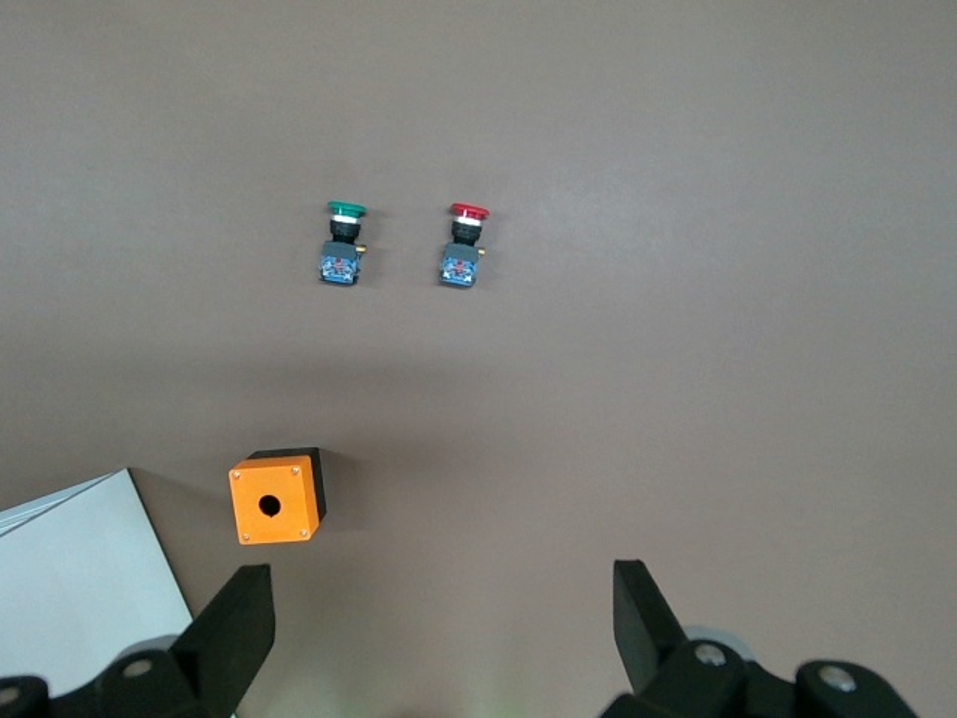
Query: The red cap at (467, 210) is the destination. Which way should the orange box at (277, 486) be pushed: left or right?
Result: right
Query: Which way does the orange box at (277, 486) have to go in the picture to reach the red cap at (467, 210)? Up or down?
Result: up
